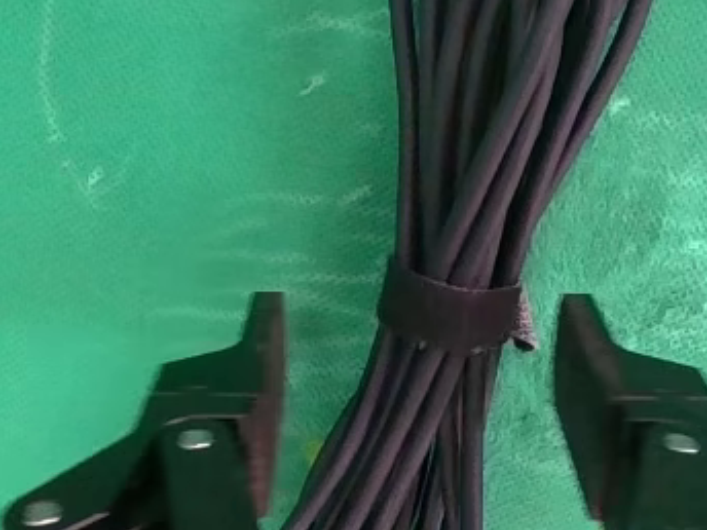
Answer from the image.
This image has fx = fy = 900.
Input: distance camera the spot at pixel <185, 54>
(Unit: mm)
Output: That's 167 mm.
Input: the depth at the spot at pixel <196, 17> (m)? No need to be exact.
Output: The camera is 0.17 m from the spot at pixel <196, 17>.
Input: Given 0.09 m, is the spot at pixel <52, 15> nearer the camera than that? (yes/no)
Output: No.
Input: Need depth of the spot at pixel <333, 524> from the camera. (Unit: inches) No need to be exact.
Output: The camera is 6 in from the spot at pixel <333, 524>.
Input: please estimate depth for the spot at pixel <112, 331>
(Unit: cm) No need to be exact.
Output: Somewhere near 18 cm.
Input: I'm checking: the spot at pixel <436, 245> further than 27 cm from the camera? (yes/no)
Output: No.
